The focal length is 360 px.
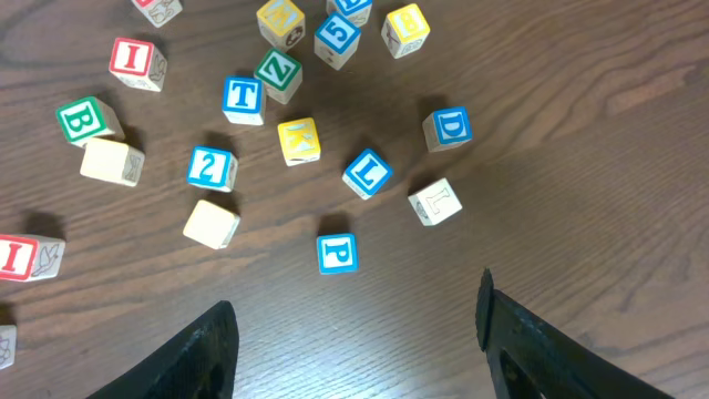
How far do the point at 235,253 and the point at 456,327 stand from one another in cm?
20.8

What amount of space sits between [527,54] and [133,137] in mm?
385

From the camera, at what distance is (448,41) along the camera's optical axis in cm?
35.5

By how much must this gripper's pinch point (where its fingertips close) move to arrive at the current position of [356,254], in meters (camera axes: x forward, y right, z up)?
(0.195, 0.004, -0.011)

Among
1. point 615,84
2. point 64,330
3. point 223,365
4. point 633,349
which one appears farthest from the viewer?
point 615,84

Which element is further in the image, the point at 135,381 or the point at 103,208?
the point at 103,208

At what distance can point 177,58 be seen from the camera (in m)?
0.322

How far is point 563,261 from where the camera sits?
343 millimetres

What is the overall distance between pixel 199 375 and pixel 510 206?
328mm

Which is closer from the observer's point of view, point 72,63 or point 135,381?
point 135,381

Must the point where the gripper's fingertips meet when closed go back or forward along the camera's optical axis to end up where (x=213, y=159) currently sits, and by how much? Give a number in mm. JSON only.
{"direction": "forward", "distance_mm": 191}

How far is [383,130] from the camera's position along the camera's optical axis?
13.25 inches

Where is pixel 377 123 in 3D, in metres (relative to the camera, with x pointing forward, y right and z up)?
(0.337, 0.024, 0.069)

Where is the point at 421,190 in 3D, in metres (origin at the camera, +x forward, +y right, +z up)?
(0.309, 0.060, 0.007)

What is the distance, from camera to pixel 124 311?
293mm

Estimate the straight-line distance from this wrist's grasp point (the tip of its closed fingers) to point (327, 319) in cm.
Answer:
22.9

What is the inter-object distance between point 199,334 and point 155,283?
0.864 ft

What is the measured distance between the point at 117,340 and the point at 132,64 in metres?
0.224

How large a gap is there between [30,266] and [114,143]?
107 millimetres

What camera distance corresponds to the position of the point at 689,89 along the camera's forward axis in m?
0.382

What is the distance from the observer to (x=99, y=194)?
30.1cm

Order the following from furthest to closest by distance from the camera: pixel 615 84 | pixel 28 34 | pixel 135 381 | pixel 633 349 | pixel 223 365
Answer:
pixel 615 84 > pixel 633 349 > pixel 28 34 > pixel 223 365 > pixel 135 381

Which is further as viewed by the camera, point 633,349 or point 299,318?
point 633,349

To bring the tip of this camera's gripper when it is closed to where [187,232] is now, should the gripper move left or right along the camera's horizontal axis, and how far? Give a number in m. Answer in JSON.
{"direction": "left", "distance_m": 0.127}

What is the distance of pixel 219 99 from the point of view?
322 mm

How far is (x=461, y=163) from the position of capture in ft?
1.121

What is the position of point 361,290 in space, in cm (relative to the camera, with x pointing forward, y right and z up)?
(31.8, 0.9, -8.2)
